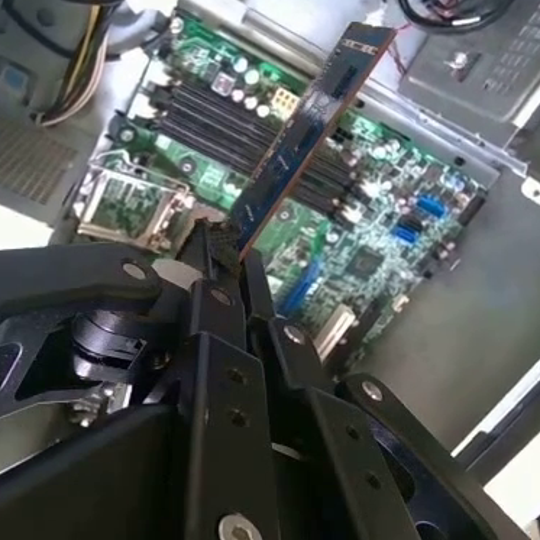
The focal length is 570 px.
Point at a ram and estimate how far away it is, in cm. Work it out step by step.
Location: (310, 122)
Endpoints: (237, 236), (374, 26)
Span in pixels = √((374 - 237)² + (236 - 26)²) = 251 px
Physical span ≈ 6.4 cm
Depth = focal length · physical span / span in pixels = 570 · 6.4 / 251 = 14.5 cm
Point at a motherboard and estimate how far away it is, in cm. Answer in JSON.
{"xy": [381, 214], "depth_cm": 39.7}
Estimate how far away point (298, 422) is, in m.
0.097
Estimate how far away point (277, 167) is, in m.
0.155
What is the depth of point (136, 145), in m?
0.367
